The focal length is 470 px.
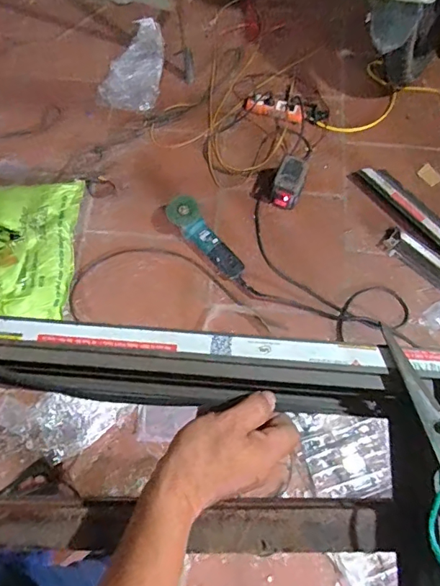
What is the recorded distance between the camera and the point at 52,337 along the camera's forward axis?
40.5 cm

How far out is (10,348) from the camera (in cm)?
40.8

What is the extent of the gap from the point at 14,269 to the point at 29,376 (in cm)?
95.9

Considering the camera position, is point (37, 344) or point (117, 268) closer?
point (37, 344)

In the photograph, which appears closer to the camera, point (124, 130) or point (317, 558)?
point (317, 558)

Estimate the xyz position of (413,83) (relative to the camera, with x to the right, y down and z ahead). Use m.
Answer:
(0.667, -0.722, 1.595)

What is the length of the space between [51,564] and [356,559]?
2.954 ft

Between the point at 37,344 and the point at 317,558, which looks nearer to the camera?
the point at 37,344

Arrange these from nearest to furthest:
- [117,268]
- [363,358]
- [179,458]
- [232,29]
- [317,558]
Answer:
1. [179,458]
2. [363,358]
3. [317,558]
4. [117,268]
5. [232,29]

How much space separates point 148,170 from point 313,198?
53.6cm

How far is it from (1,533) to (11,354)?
0.495ft

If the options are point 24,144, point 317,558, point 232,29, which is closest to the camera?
point 317,558

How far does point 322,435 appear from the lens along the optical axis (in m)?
1.226

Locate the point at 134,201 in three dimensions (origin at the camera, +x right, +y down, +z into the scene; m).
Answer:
(-0.270, -0.289, 1.464)

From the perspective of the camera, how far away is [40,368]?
426 mm

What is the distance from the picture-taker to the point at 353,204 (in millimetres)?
1463

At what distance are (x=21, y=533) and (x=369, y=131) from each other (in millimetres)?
1548

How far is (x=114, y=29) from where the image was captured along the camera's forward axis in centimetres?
169.8

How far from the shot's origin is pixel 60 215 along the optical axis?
4.569 feet

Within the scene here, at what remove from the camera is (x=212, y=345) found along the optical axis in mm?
405

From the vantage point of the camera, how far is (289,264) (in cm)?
142.5

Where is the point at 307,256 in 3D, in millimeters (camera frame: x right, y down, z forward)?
(268, -112, 1436)

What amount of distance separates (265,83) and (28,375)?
4.817ft
